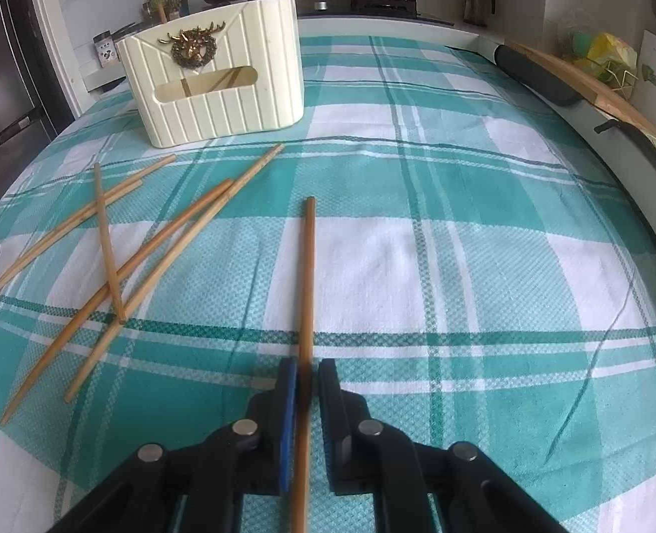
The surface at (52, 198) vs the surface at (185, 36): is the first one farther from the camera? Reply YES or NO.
YES.
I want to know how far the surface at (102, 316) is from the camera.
14.2 centimetres.
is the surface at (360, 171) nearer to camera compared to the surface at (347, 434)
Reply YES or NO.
NO.
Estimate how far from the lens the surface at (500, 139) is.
25.6 centimetres.
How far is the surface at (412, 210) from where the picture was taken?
18.8 centimetres.
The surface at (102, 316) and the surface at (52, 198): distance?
23.1 centimetres.
